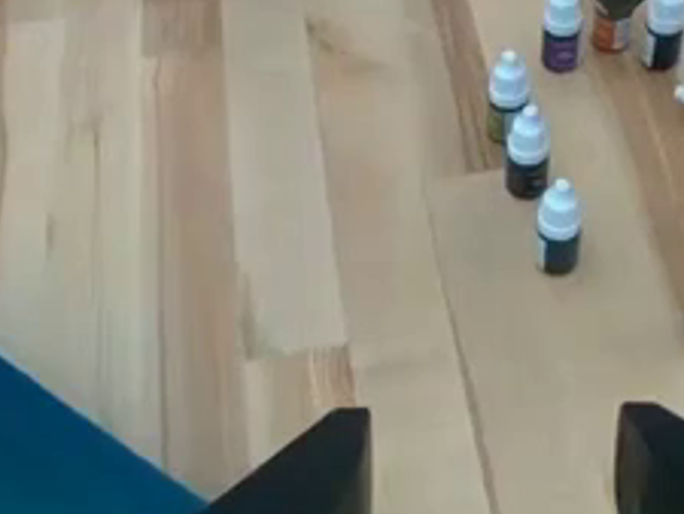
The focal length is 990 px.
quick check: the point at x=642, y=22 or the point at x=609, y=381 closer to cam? the point at x=609, y=381
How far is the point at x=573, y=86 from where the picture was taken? 48.0 cm
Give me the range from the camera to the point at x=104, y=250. 45.8 cm
